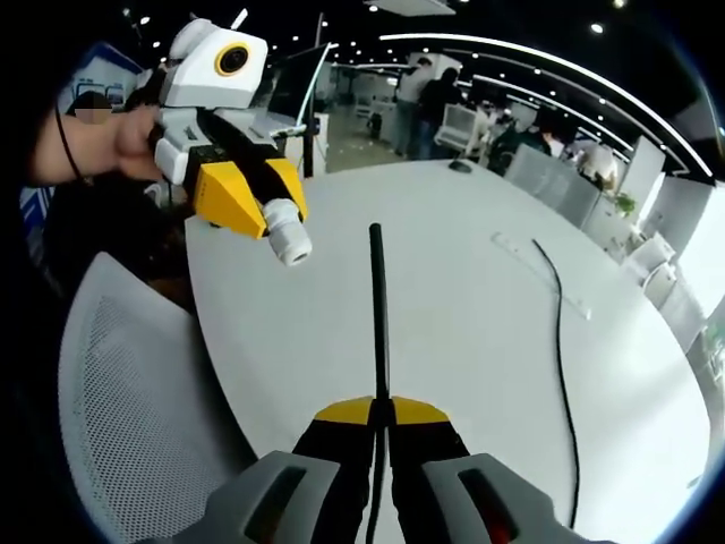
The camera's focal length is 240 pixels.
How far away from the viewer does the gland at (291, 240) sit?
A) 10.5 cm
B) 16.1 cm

A

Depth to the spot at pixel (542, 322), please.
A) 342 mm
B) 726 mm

A

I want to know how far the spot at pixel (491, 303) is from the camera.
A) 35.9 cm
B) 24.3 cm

A

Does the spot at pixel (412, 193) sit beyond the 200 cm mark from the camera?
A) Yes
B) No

B

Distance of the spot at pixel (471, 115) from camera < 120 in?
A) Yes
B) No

A

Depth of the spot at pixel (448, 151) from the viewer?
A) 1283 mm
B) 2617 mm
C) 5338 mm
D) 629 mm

B

